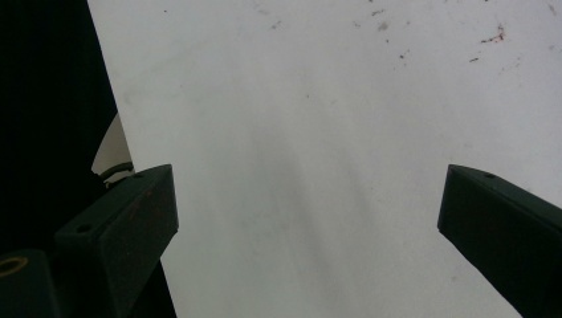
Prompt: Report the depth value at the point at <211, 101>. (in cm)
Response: 19.3 cm.

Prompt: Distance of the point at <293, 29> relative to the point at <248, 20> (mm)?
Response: 32 mm.

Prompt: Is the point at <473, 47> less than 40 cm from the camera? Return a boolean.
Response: True

